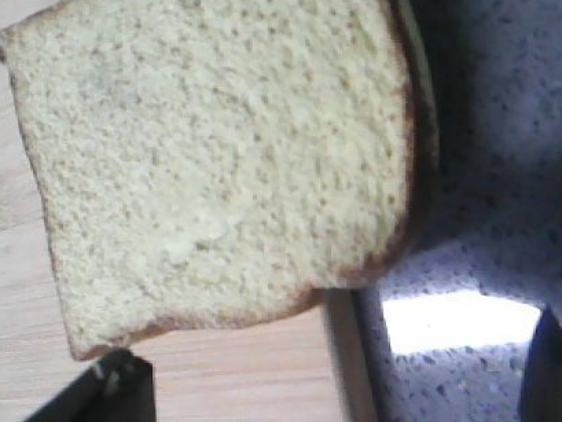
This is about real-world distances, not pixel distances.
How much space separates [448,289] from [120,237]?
4.07 inches

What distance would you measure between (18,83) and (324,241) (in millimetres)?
132

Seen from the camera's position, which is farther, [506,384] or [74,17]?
[74,17]

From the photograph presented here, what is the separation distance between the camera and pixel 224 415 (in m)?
0.221

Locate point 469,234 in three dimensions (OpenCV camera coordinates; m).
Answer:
(0.052, 0.006, 0.184)

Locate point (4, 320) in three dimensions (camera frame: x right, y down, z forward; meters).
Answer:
(-0.112, 0.045, 0.286)

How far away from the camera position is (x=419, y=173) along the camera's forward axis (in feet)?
0.524

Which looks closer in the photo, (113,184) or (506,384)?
(506,384)

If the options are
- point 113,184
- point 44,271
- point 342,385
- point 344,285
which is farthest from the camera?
point 44,271

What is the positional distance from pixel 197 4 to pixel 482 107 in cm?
8.4

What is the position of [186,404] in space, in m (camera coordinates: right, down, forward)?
(-0.032, 0.065, 0.231)

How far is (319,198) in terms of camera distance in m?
0.172

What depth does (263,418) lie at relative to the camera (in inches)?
8.33

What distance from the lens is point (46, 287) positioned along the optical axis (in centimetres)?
26.9

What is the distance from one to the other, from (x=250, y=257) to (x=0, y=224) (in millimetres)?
142

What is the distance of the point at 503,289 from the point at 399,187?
4.6 centimetres

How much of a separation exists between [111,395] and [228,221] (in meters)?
0.095

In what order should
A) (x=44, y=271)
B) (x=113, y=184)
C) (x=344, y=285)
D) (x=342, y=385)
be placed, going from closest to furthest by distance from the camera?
(x=344, y=285) → (x=342, y=385) → (x=113, y=184) → (x=44, y=271)

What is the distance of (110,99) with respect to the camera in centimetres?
21.5

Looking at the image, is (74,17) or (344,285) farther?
(74,17)

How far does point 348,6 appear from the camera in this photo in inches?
6.42

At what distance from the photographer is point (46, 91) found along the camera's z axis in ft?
0.763

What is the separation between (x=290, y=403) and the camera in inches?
8.05
